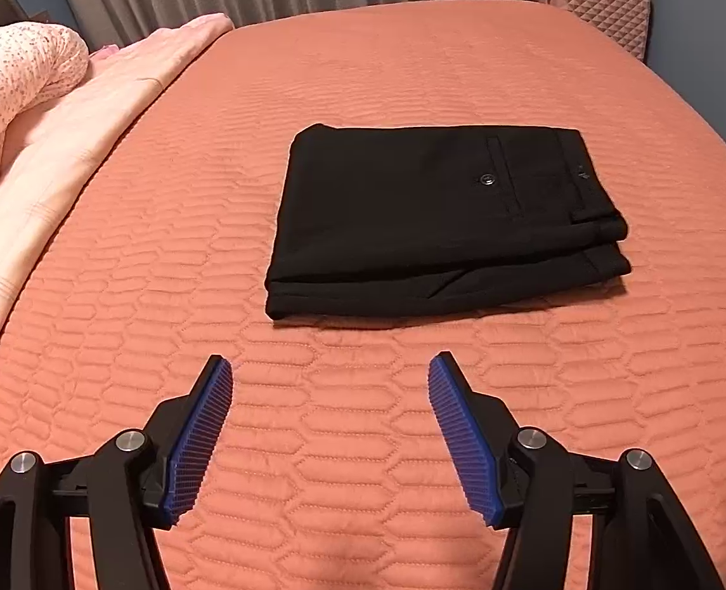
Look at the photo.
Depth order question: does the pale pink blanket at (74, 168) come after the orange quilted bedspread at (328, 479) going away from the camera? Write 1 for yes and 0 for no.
1
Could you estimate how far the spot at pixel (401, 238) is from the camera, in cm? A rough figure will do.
35
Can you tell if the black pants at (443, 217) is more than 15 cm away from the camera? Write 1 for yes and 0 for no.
1
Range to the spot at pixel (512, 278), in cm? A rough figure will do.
32
